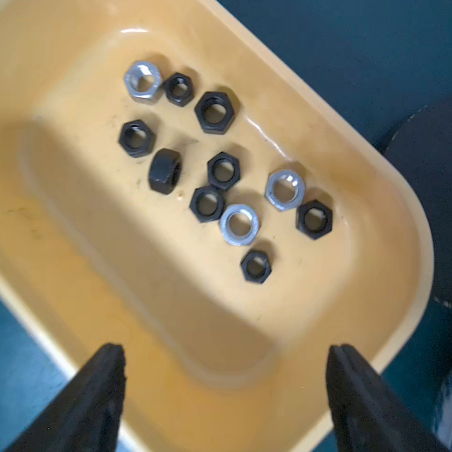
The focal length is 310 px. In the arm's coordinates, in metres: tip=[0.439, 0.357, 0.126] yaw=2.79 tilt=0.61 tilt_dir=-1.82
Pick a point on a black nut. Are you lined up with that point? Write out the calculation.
Black nut: pixel (165, 170)
Going straight down, the gripper lands at: (229, 297)
Error right in the image ≈ -0.038 m
Error up in the image ≈ 0.072 m
Image right, in the arm's axes = (cos(yaw), sin(yaw)) = (cos(2.79), sin(2.79)) = (-0.939, 0.344)
Image up, in the arm's axes = (-sin(yaw), cos(yaw)) = (-0.344, -0.939)
Move = error right · image right + error up · image up = -0.038 · (-0.939, 0.344) + 0.072 · (-0.344, -0.939) = (0.011, -0.081) m
Goal = tip + move = (0.439, 0.357) + (0.011, -0.081) = (0.450, 0.276) m
Length of the move = √(0.011² + (-0.081)²) = 0.082 m
Lined up (within 0.02 m)? 0.082 ≥ 0.02, so no
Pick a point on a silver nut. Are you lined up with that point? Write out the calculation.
Silver nut: pixel (286, 175)
Going straight down, the gripper lands at: (229, 297)
Error right in the image ≈ 0.035 m
Error up in the image ≈ 0.071 m
Image right, in the arm's axes = (cos(yaw), sin(yaw)) = (cos(2.79), sin(2.79)) = (-0.939, 0.344)
Image up, in the arm's axes = (-sin(yaw), cos(yaw)) = (-0.344, -0.939)
Move = error right · image right + error up · image up = 0.035 · (-0.939, 0.344) + 0.071 · (-0.344, -0.939) = (-0.057, -0.055) m
Goal = tip + move = (0.439, 0.357) + (-0.057, -0.055) = (0.382, 0.302) m
Length of the move = √((-0.057)² + (-0.055)²) = 0.079 m
Lined up (within 0.02 m)? 0.079 ≥ 0.02, so no
